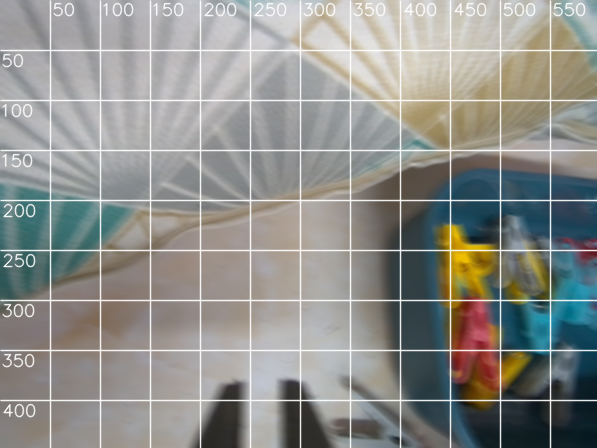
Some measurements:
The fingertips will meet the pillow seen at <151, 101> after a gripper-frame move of 34 mm left, 78 mm up and 40 mm forward.
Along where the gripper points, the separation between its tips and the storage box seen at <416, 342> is 69 mm.
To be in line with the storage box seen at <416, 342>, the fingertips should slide 94 mm right.
